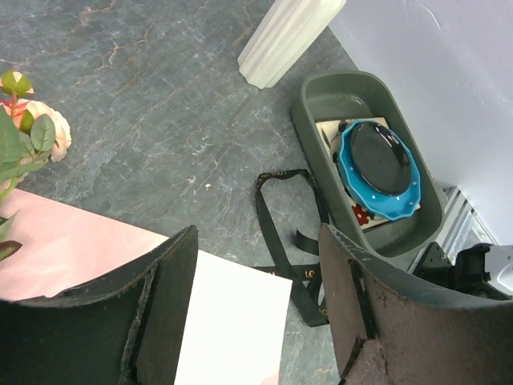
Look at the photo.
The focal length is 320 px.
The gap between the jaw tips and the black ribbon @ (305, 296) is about 0.352 m.
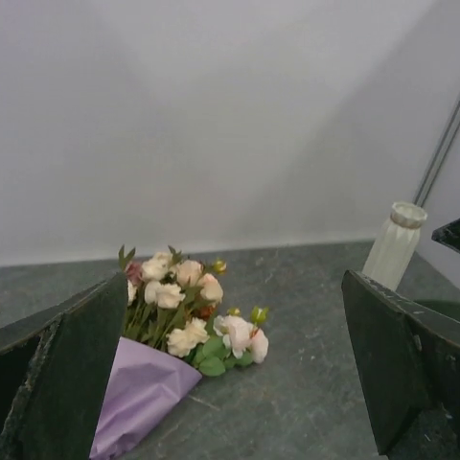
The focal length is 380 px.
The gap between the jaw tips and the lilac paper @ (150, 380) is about 0.441 m.
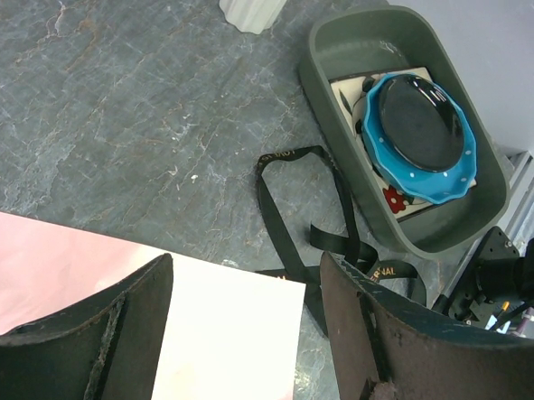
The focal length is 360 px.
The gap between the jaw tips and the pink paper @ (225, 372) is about 0.268 m.
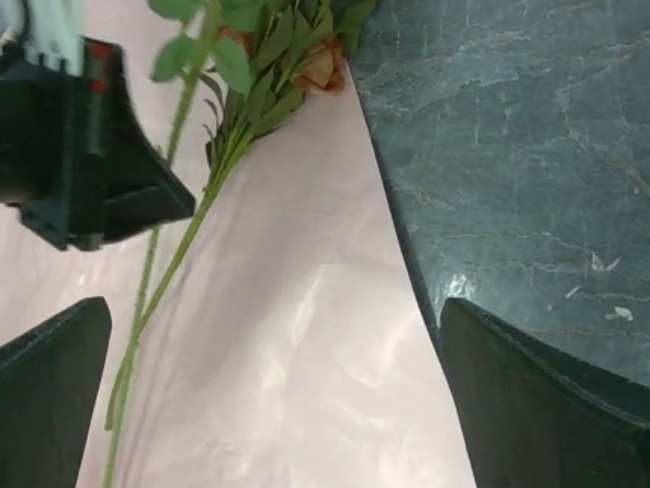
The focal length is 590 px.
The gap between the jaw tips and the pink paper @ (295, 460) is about 0.242 m.
